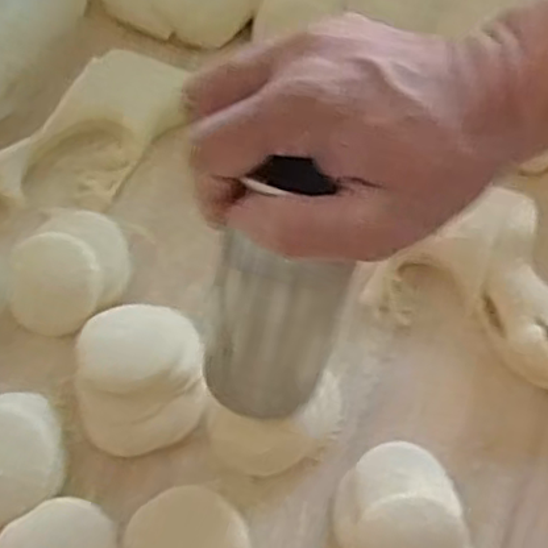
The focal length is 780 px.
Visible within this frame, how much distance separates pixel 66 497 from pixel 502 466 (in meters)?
0.237

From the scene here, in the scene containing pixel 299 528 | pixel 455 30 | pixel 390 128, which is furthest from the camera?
pixel 455 30

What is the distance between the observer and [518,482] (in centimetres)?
43.0

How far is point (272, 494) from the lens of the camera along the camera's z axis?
419mm

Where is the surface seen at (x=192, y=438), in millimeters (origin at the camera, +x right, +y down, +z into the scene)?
(-45, 92, 429)

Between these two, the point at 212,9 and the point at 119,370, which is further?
the point at 212,9

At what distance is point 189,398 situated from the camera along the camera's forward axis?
0.426 meters

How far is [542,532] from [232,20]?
0.383 meters

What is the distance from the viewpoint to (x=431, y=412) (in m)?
0.447

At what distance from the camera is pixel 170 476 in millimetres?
422

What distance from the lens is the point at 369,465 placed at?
419mm

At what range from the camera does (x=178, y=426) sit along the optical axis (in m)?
0.426

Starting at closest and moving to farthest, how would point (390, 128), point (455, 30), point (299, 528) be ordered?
point (390, 128) < point (299, 528) < point (455, 30)

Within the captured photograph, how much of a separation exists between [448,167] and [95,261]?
0.845 feet

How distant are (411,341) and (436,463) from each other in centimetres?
7.4

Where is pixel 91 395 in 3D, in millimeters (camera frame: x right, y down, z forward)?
(-99, 66, 415)

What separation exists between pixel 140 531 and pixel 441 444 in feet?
0.567

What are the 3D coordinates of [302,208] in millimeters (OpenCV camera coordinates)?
(9, -21, 257)

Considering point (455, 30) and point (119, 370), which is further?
point (455, 30)

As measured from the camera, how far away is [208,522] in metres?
0.406

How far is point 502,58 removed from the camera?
25.8cm

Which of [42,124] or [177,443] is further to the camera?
[42,124]

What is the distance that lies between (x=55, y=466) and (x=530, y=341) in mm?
276
